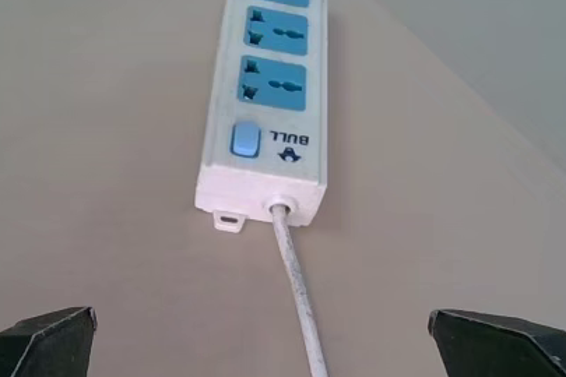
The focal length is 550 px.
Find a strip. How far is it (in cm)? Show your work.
Position in the image: (270, 84)
Endpoints: (212, 86), (327, 104)
Size in pixels = √((327 − 212)² + (104 − 86)²) = 116 px
Physical size ≈ 5.8 cm
Distance from the camera = focal length × physical size ÷ size in pixels = 550 × 5.8 ÷ 116 = 27.5 cm
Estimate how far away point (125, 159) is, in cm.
29.4
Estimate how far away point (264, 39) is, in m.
0.290
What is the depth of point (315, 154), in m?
0.255
